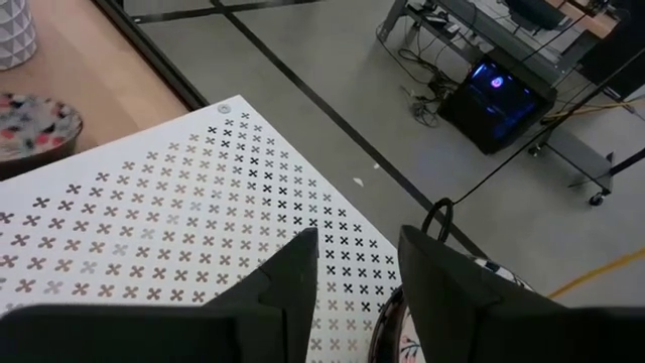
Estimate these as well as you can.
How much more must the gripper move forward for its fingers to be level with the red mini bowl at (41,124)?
20.1 centimetres
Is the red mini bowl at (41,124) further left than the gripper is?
yes
